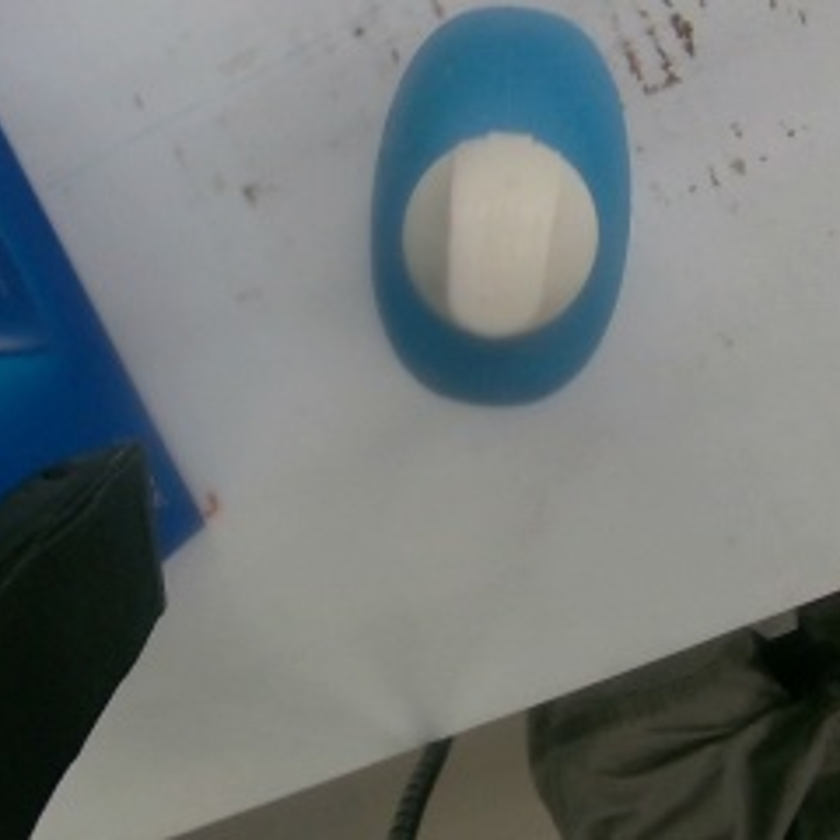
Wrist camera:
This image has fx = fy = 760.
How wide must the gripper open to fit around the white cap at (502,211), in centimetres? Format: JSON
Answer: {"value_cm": 3.2}
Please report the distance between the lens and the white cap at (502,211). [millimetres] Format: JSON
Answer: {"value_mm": 119}
